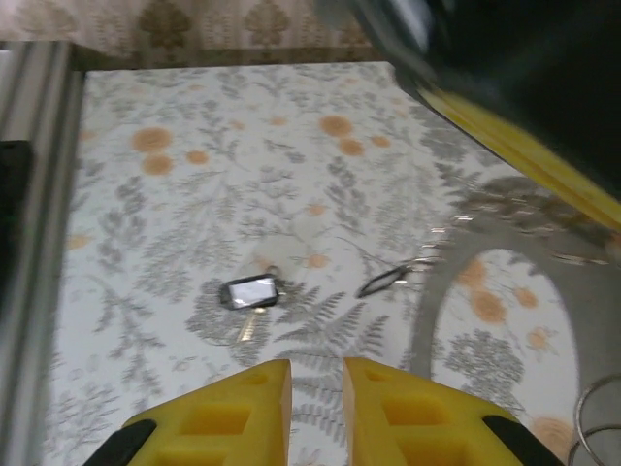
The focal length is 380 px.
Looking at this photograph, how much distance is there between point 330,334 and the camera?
28.0cm

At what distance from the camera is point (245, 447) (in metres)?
0.058

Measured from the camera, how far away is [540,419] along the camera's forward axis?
0.844ft

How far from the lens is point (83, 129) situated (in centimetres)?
39.0

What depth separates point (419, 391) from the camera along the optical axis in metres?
0.072

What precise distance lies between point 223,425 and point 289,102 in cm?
43.9

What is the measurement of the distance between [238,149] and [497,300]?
0.286 metres

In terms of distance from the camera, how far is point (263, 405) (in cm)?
6.9

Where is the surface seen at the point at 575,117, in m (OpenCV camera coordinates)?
(0.031, -0.014, 0.044)

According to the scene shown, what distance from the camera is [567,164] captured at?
4.7 cm

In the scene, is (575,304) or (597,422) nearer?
(597,422)

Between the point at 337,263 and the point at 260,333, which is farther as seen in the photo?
the point at 337,263

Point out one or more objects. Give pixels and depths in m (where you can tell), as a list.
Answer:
- keys [250,291]: 0.284 m
- keyring [401,273]

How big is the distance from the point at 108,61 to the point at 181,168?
0.942 ft

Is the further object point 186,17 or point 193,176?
point 186,17

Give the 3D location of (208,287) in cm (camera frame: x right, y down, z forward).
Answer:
(-8.1, 4.3, 29.2)

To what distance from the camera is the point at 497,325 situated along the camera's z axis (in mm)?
300

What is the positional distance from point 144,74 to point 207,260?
0.299 m
